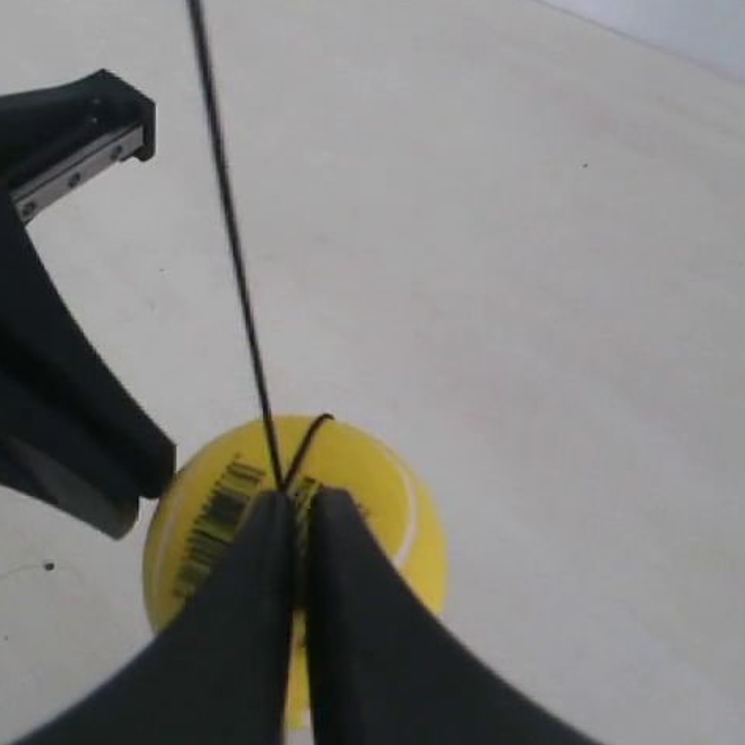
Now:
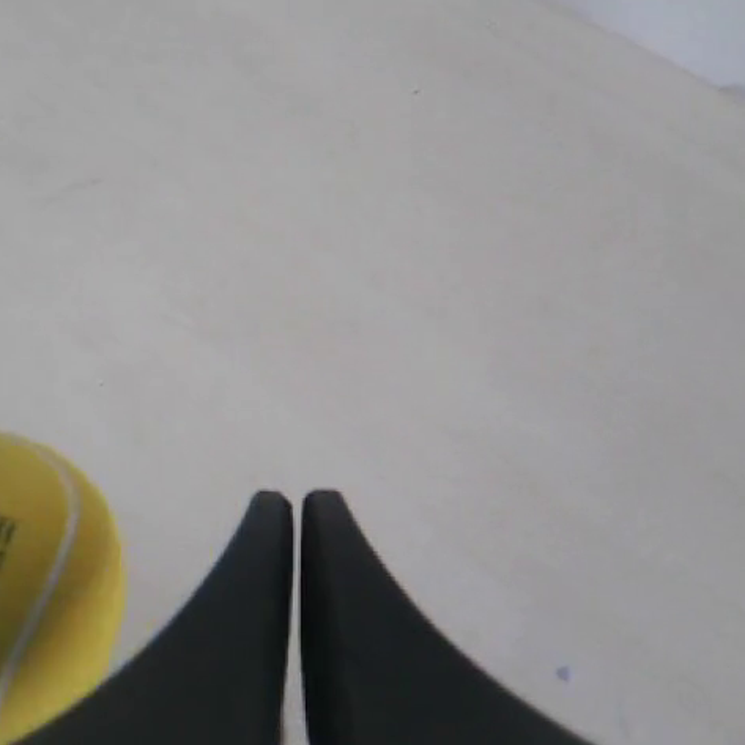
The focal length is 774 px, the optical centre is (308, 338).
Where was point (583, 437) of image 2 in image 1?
out of view
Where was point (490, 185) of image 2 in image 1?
[674, 256]
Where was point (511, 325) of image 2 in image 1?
[706, 407]
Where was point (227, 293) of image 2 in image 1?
[397, 368]
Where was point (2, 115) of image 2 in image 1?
[185, 199]
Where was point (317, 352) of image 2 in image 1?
[492, 430]
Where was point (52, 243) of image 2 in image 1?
[230, 318]
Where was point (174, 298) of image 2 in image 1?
[344, 372]
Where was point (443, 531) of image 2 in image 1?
[640, 634]
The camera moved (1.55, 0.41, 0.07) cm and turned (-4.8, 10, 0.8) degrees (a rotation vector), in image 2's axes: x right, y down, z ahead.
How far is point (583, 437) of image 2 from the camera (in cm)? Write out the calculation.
In image 1: out of view, so can't triangulate
Depth ≈ 32.4 cm
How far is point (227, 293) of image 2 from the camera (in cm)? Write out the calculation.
In image 1: (397, 368)
Lens distortion: small
With the camera's turn undone = (397, 368) rotated by (4.8, -10, -0.8) degrees = (261, 303)
Shift in x = 261 - 227 = 34 px
Pixels from centre = 261 - 308 = -47 px
Depth = (focal length · move right - pixels from centre · move ahead) / shift = (774 · 1.55 - (-47) · 0.07) / 34 = (1199.7 - (-3.29)) / 34 = 1202.99 / 34 = 35.4 cm
